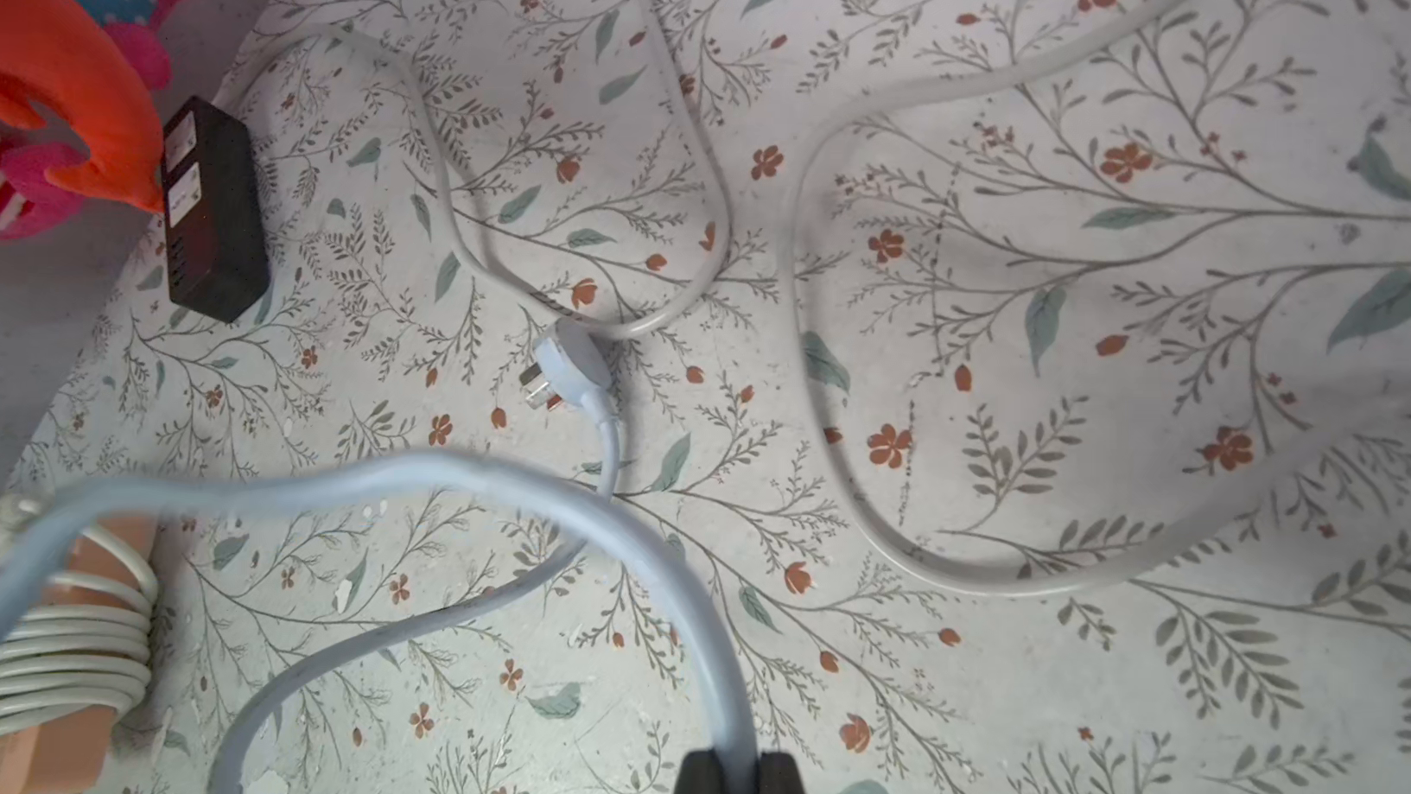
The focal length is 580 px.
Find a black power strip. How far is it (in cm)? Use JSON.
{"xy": [213, 212], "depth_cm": 38.4}
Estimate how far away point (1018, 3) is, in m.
0.249
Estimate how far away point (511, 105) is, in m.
0.349
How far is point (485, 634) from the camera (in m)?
0.277
